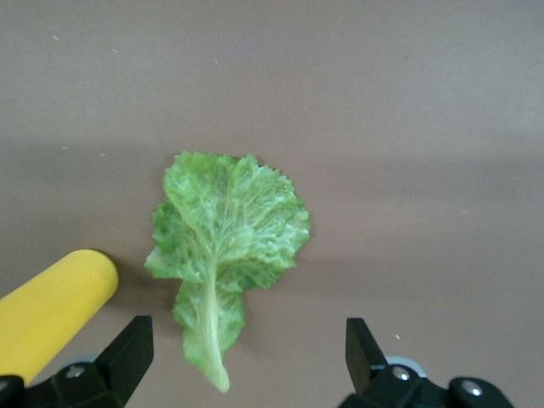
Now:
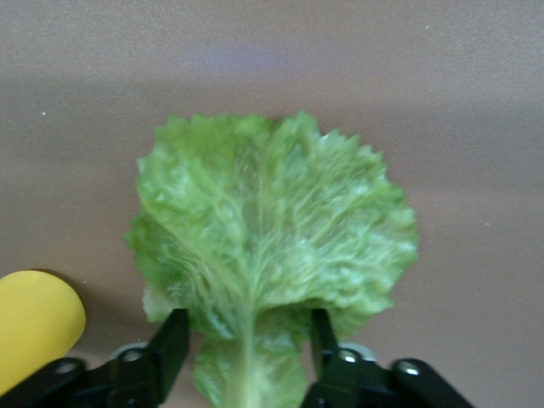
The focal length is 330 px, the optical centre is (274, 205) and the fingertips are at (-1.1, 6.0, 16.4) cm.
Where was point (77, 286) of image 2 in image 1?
[114, 259]
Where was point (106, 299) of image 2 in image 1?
[132, 267]
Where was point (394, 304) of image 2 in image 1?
[296, 264]
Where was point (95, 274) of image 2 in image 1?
[126, 250]
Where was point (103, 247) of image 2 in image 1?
[132, 233]
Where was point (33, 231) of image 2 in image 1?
[90, 224]
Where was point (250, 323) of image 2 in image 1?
[214, 272]
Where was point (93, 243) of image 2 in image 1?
[127, 230]
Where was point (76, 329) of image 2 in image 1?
[112, 287]
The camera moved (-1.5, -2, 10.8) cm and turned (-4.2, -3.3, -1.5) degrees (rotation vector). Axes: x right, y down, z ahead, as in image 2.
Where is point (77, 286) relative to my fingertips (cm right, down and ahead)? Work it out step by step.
Match in image 1: (114, 259)
Lens distortion: small
With the camera's turn undone = (114, 259) rotated by (4.2, 3.3, 1.5) degrees = (137, 230)
Disparity in x = 137 - 77 = 60 px
Pixels from centre = 137 - 274 = -137 px
Depth = (focal length * move right - pixels from centre * move ahead) / disparity = (330 * (-1.5) - (-137) * 10.8) / 60 = (-495 - (-1479.6)) / 60 = 984.6 / 60 = 16.4 cm
Right of the camera = (x - centre x) * depth / focal length = (77 - 274) * 16.4 / 330 = -9.8 cm
Down from the camera = (y - centre y) * depth / focal length = (286 - 205) * 16.4 / 330 = 4.0 cm
From the fingertips = (right, down, depth) - fingertips = (-9.8, 4.0, 16.4) - (-1.1, 6.0, 16.4) = (-8.7, -2.0, 0.0) cm
Would the fingertips close on that exact spot? no
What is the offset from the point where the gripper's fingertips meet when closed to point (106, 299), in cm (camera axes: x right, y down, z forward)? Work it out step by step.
Match in image 1: (132, 267)
Lens distortion: small
With the camera's turn undone = (132, 267) rotated by (4.2, 3.3, 1.5) degrees = (154, 238)
Disparity in y = 238 - 299 = -61 px
Pixels from centre = 238 - 205 = 33 px
Depth = (focal length * move down - pixels from centre * move ahead) / disparity = (330 * (-2) - 33 * 10.8) / (-61) = (-660 - 356.4) / (-61) = -1016.4 / (-61) = 16.7 cm
Right of the camera = (x - centre x) * depth / focal length = (106 - 274) * 16.7 / 330 = -8.5 cm
Down from the camera = (y - centre y) * depth / focal length = (299 - 205) * 16.7 / 330 = 4.8 cm
From the fingertips = (right, down, depth) - fingertips = (-8.5, 4.8, 16.7) - (-1.1, 6.0, 16.4) = (-7.4, -1.2, 0.3) cm
Would the fingertips close on that exact spot? no
